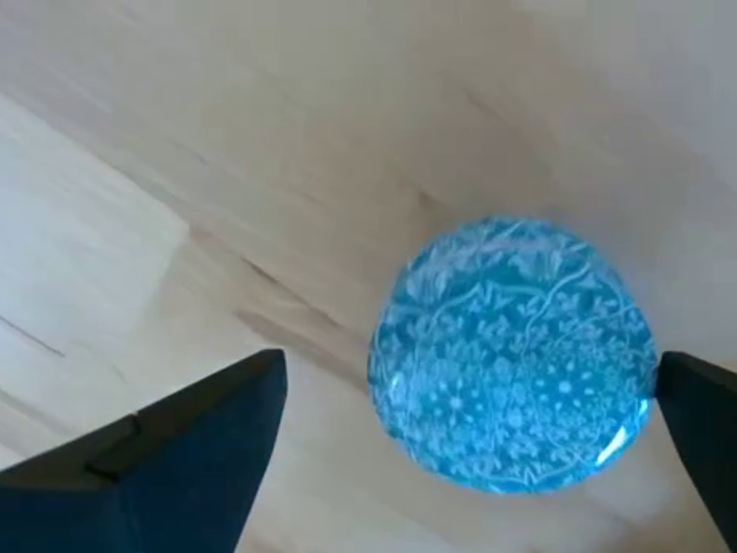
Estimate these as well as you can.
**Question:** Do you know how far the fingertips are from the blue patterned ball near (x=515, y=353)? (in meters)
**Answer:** 0.011 m

